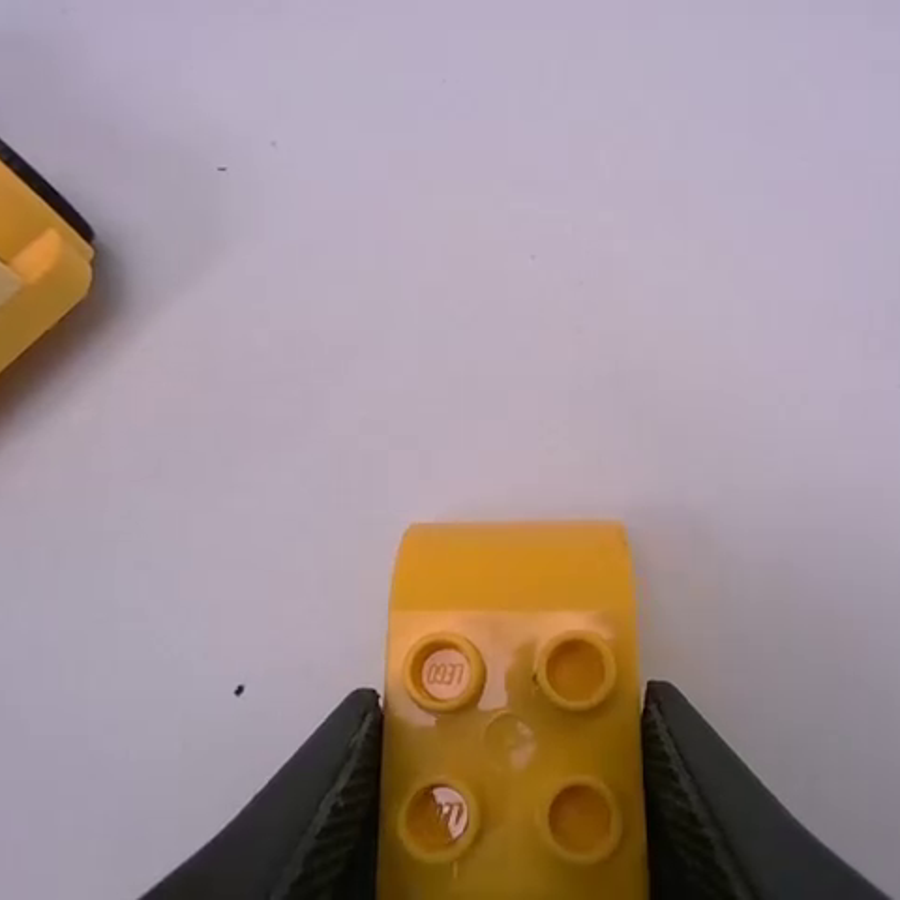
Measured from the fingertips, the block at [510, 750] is 0.01 m away.
